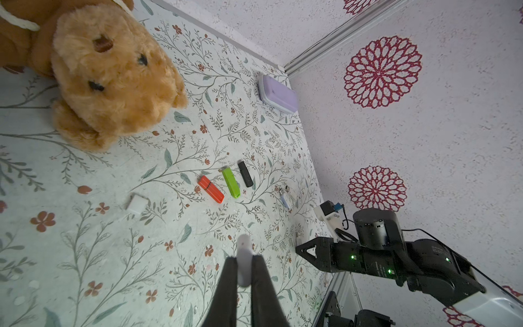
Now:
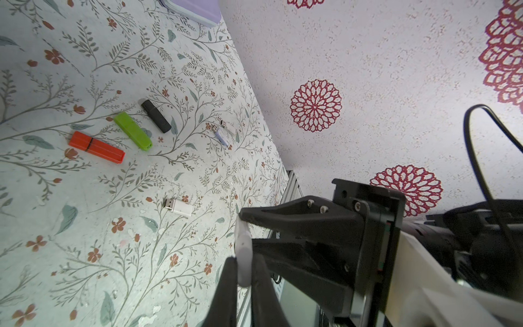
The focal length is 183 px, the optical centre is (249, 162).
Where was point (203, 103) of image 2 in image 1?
[275, 169]
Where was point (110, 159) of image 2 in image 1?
[215, 198]
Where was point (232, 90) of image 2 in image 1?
[297, 162]
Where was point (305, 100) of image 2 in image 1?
[364, 182]
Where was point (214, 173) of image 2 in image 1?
[275, 230]
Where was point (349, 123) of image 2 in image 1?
[416, 215]
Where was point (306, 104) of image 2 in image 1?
[365, 186]
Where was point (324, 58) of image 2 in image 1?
[387, 148]
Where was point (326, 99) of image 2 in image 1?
[388, 186]
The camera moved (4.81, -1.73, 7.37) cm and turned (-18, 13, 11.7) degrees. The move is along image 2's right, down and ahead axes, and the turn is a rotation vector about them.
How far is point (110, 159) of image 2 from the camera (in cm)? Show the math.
In image 1: (215, 198)
Lens distortion: small
Without the rotation = (215, 198) rotated by (18, -13, -11.7) degrees = (173, 151)
Parallax in x = 173 − 110 = 63 px
Pixels from centre = 173 − 249 = -76 px
Depth = (focal length × move right − pixels from centre × move ahead) ÷ parallax = (183 × 4.81 − (-76) × 7.37) ÷ 63 = (880.23 − (-560.12)) ÷ 63 = 1440.35 ÷ 63 = 22.9 cm
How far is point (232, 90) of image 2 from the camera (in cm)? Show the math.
In image 1: (297, 162)
Lens distortion: small, but non-square pixels can throw off triangulation
Estimated depth ≈ 51.1 cm
